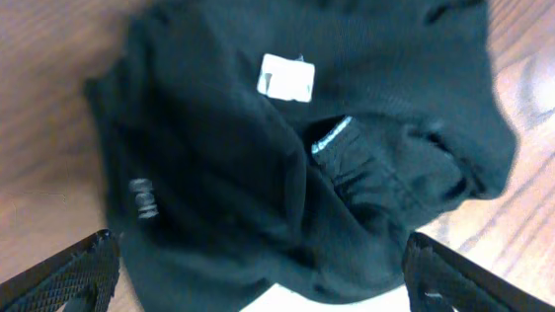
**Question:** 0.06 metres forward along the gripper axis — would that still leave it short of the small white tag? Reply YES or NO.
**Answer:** YES

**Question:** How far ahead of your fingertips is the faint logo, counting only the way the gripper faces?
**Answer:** 0.056 metres

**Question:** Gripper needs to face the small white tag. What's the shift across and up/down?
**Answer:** 0.017 metres to the right and 0.021 metres up

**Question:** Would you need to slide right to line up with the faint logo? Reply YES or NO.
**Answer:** NO

